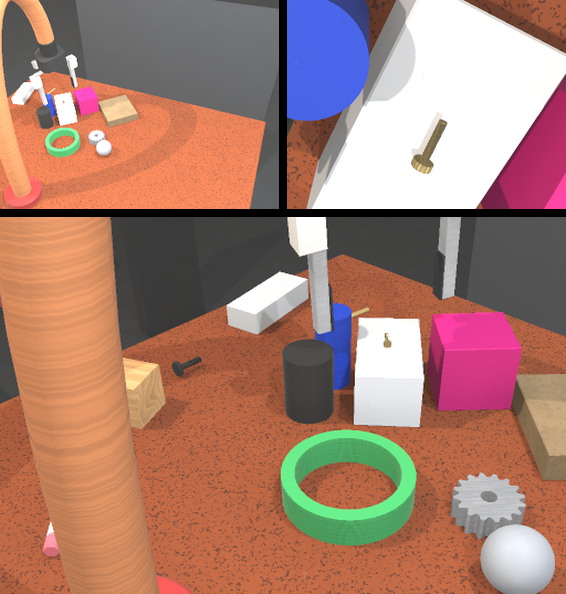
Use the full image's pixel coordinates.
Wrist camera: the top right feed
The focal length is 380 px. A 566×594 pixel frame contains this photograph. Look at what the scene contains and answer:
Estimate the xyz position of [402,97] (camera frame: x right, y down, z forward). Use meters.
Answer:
(-0.008, -0.002, 0.119)

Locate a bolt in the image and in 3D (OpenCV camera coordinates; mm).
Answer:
[424,158], at (-1, 18, 123)

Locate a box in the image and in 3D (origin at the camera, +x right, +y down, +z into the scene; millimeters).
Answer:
(402, 112), at (-8, 3, 121)

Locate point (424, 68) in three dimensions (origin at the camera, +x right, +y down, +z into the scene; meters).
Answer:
(-0.001, -0.011, 0.116)

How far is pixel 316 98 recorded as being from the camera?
93 millimetres

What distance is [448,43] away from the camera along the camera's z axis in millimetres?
114

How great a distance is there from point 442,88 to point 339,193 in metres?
0.051

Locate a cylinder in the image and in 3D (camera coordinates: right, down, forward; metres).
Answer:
[307, 50], at (-0.029, -0.013, 0.088)

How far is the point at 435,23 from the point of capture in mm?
111

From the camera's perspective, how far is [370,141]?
123 mm

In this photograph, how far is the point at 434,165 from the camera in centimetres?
13.0

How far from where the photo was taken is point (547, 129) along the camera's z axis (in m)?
0.141

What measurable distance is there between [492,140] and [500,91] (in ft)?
0.057

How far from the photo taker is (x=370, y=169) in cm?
12.7

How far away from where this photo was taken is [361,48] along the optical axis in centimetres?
9.0
